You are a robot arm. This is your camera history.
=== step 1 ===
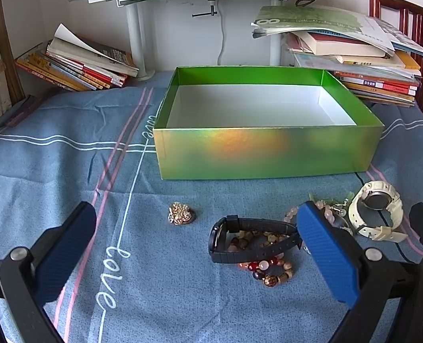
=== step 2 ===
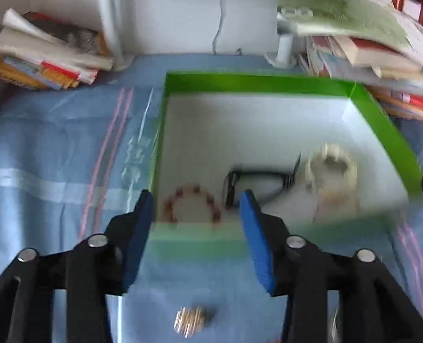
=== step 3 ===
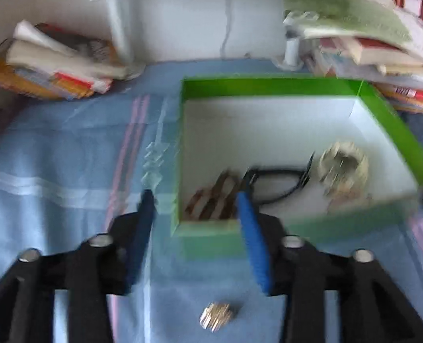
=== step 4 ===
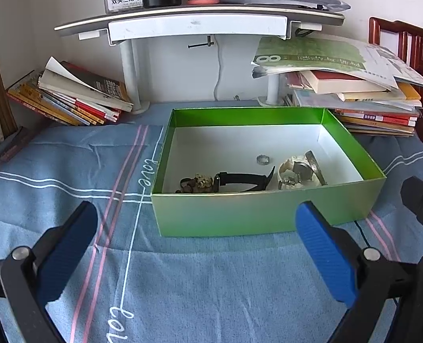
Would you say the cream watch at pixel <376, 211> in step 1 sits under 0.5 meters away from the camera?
yes
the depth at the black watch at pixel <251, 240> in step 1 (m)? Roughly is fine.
0.23
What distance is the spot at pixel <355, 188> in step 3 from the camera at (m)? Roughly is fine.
0.25
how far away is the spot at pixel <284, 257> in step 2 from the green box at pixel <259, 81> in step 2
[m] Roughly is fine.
0.26
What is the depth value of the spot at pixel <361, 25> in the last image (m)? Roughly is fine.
0.51
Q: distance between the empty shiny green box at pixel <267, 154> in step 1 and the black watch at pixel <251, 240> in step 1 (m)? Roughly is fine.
0.09
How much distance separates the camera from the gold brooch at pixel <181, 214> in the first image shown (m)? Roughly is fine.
0.24
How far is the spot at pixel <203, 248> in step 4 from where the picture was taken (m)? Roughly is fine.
0.27
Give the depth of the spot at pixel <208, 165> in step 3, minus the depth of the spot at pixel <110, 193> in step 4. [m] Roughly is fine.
-0.05
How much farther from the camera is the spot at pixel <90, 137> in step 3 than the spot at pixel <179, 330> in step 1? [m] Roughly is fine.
0.16
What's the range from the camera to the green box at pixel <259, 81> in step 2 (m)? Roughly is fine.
0.29
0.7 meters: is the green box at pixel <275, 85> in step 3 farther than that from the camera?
no
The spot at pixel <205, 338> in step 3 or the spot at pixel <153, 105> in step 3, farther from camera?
spot at pixel <153, 105> in step 3
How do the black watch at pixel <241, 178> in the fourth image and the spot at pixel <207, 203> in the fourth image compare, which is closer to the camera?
spot at pixel <207, 203> in the fourth image
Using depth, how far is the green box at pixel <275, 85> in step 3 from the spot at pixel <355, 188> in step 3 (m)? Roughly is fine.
0.17
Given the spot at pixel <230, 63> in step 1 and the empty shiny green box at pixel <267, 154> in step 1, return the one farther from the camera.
spot at pixel <230, 63> in step 1
